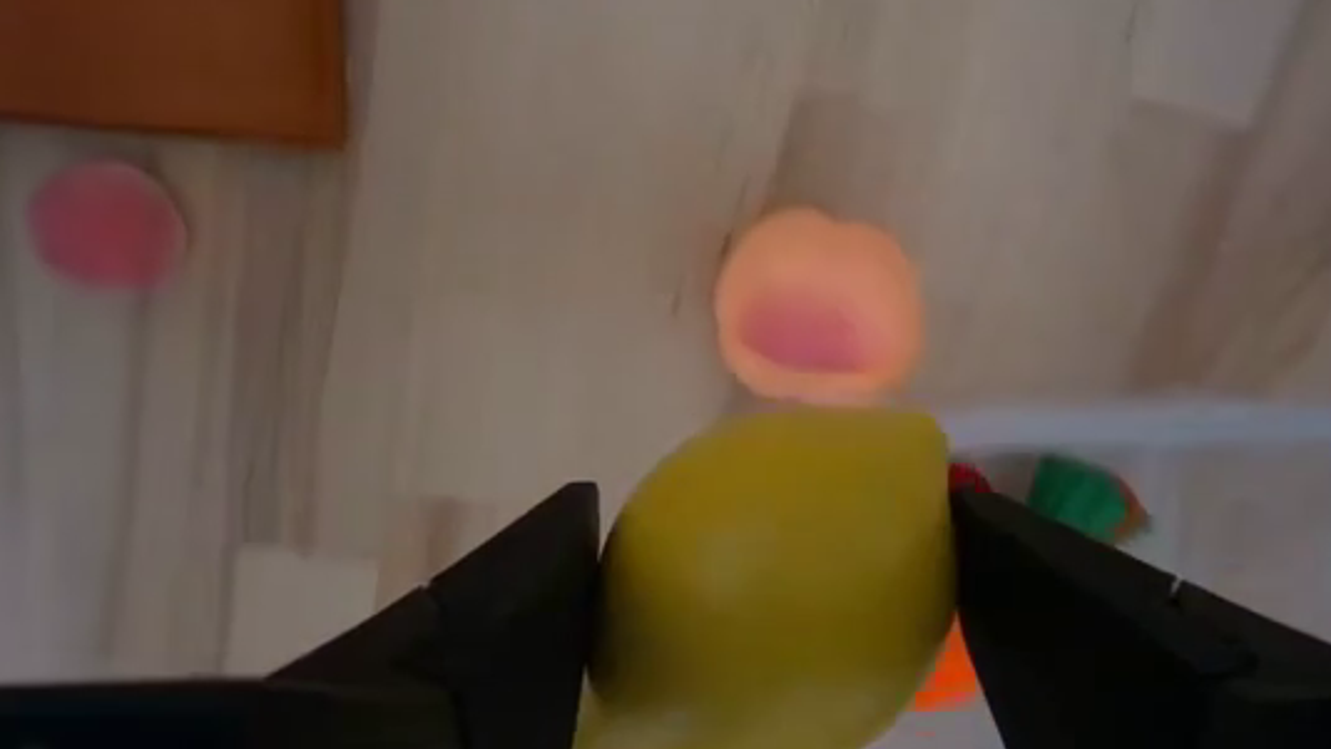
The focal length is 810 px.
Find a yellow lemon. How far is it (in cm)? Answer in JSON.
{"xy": [777, 605], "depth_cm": 8.4}
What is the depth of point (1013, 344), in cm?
24.4
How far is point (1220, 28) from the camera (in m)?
0.224
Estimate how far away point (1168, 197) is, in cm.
23.6
